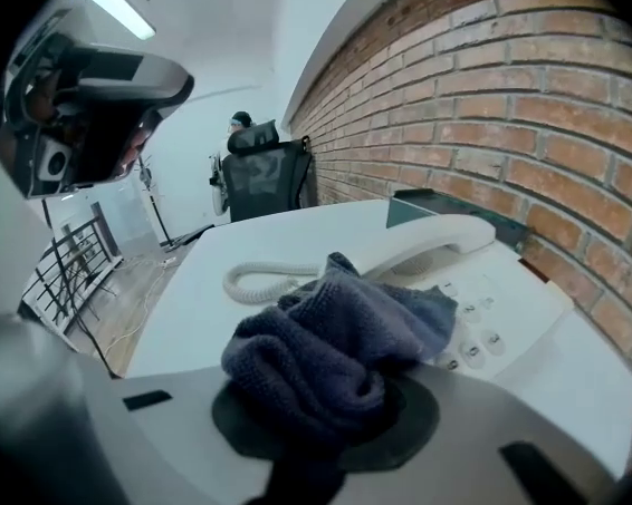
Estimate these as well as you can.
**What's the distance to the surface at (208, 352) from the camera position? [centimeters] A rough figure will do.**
Estimated at 14 centimeters.

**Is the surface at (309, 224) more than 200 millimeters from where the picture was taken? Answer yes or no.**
Yes

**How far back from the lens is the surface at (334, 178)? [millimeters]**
It's about 1020 millimeters away.

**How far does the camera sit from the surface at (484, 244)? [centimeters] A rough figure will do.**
That's 13 centimeters.

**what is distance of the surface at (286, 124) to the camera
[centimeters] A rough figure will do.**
Estimated at 211 centimeters.

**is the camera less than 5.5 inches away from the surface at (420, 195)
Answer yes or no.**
No

